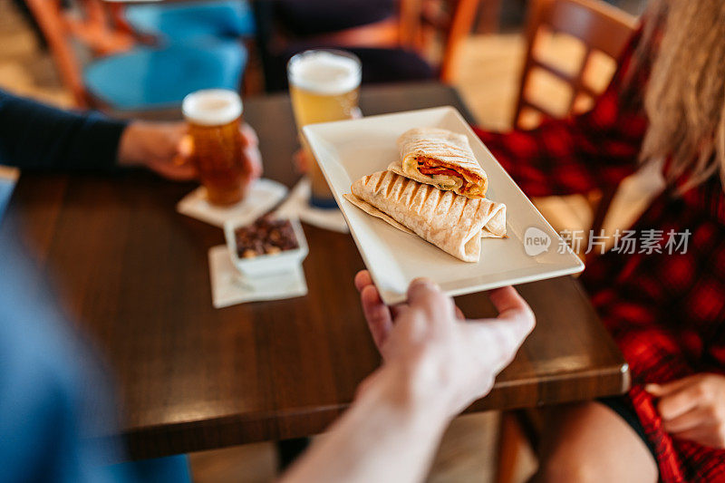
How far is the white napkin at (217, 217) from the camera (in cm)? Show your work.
Opposite edges: (176, 210), (288, 192)
Real span ≈ 20.4 cm
Span in the image = sqrt((288 - 176)^2 + (210 - 192)^2) = 113 px
Focal length ≈ 540 px
Depth = focal length * real span / span in the image = 540 * 20.4 / 113 = 97.5 cm
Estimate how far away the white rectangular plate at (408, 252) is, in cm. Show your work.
Opposite edges: (303, 129), (582, 269)
Real span ≈ 30.6 cm
Span in the image = sqrt((582 - 303)^2 + (269 - 129)^2) = 312 px
Depth = focal length * real span / span in the image = 540 * 30.6 / 312 = 53.0 cm
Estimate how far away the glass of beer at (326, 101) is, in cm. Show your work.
Opposite edges: (324, 49), (324, 209)
Real span ≈ 26.4 cm
Span in the image = 209 - 49 = 160 px
Depth = focal length * real span / span in the image = 540 * 26.4 / 160 = 89.1 cm
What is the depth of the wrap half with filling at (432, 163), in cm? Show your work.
Opposite edges: (397, 146), (485, 173)
Real span ≈ 9.4 cm
Span in the image = sqrt((485 - 397)^2 + (173 - 146)^2) = 92 px
Depth = focal length * real span / span in the image = 540 * 9.4 / 92 = 55.2 cm
